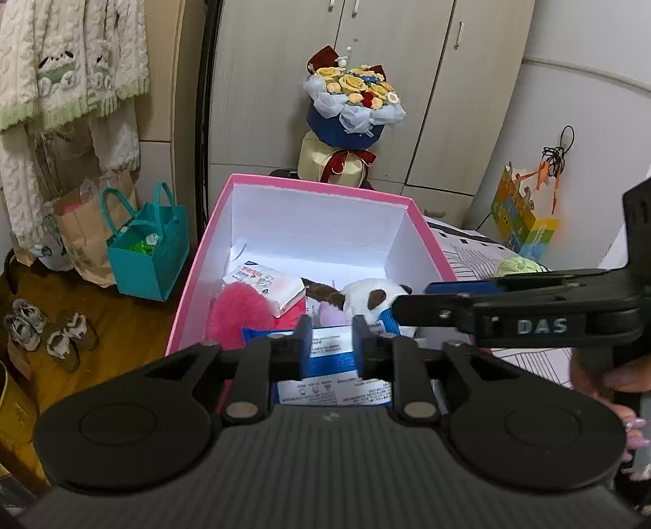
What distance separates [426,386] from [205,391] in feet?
0.192

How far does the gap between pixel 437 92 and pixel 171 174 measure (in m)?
1.038

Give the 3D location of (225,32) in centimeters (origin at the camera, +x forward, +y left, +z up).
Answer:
(69.6, 30.8, 65.1)

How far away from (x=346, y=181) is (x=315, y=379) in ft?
2.273

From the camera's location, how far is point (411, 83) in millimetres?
877

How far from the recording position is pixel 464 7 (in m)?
0.701

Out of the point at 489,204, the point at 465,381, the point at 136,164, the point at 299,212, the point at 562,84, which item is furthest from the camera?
the point at 489,204

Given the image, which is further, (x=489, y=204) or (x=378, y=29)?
(x=489, y=204)

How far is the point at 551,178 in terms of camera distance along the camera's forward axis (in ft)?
2.422

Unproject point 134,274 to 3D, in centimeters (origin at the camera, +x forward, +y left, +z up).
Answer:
(78.7, 59.0, -7.1)

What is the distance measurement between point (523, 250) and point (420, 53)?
711 mm

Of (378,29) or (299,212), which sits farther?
(378,29)

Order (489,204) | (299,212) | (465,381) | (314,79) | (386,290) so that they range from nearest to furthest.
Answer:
(465,381), (386,290), (299,212), (314,79), (489,204)

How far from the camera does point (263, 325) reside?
25.3 centimetres

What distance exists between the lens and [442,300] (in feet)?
0.445

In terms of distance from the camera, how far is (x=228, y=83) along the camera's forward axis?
800 mm

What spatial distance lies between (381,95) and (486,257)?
45.8cm

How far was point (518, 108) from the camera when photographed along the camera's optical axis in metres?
0.937

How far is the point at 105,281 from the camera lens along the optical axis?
0.851 m

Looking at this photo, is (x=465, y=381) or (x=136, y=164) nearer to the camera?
(x=465, y=381)

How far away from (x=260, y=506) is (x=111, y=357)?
3.777ft

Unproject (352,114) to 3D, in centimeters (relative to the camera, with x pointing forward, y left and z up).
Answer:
(64.8, -5.6, 31.3)

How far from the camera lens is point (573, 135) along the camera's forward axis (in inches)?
26.33
